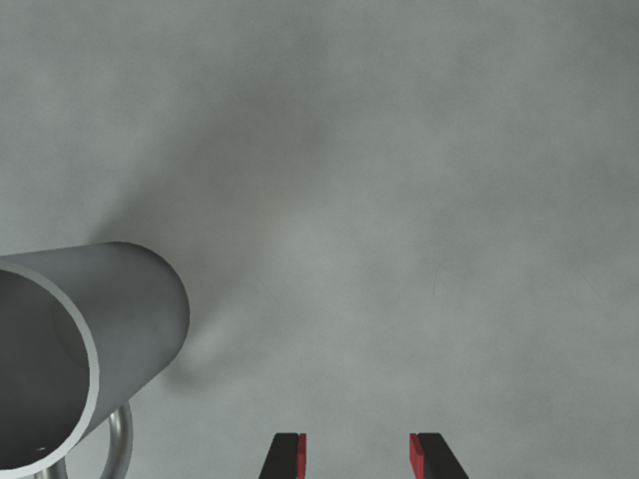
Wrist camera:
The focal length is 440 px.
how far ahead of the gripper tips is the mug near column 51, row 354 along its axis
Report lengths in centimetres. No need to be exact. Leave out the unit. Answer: 6
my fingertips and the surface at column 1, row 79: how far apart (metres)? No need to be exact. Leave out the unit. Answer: 0.24
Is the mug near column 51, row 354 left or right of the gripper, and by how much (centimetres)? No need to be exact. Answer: left by 15
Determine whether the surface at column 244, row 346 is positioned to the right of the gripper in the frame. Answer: Nope.
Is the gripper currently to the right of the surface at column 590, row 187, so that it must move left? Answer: Nope.
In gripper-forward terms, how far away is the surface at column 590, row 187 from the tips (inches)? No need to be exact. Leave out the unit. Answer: 2
